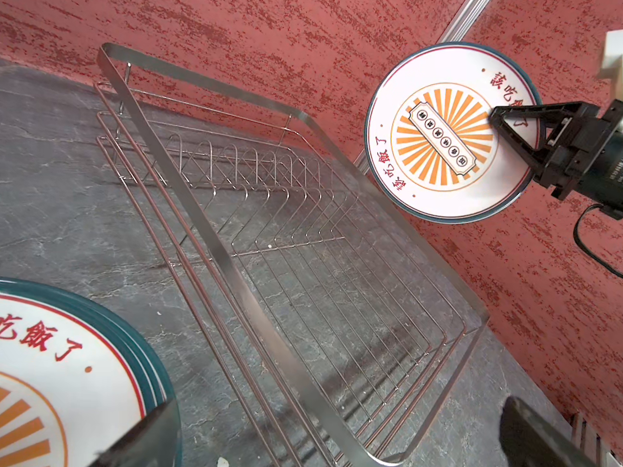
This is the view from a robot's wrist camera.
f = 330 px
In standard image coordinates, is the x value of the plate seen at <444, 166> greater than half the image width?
yes
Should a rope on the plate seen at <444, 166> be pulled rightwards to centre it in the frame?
no
